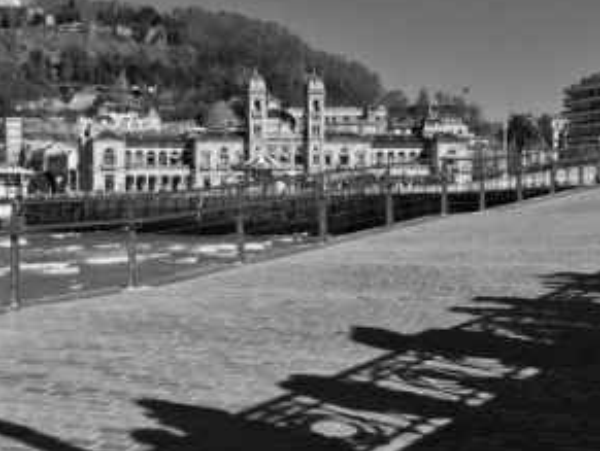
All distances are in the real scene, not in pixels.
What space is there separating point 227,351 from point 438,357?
1.47 m

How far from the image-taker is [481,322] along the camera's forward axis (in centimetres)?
966

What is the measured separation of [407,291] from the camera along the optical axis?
11.9 m

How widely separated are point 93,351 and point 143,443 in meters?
2.84

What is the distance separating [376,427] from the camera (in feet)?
20.1

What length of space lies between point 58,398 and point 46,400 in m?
0.08

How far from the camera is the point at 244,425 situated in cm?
614

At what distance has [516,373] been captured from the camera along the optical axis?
7.55 m

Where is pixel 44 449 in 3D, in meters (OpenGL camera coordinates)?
(-1.21, -1.07, -5.58)

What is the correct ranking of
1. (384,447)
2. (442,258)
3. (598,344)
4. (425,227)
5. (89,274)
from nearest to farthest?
1. (384,447)
2. (598,344)
3. (442,258)
4. (425,227)
5. (89,274)

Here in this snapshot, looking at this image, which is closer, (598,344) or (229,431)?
(229,431)

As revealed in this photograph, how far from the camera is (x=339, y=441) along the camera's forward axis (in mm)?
5821

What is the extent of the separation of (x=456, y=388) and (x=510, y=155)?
63.1 ft

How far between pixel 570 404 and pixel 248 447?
1987 mm

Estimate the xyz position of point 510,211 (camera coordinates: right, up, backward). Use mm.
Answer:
(4329, 296, -25051)

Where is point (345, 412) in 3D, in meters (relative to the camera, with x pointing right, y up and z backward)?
(0.24, -1.01, -6.46)

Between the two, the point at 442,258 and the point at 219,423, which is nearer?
the point at 219,423

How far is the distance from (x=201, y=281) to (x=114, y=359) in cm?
519

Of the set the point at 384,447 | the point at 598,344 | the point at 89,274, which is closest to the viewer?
the point at 384,447

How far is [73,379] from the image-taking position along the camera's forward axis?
290 inches

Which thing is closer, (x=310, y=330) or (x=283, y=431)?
(x=283, y=431)

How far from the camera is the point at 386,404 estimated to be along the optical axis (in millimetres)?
6663

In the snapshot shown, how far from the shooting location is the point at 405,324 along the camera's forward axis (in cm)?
966
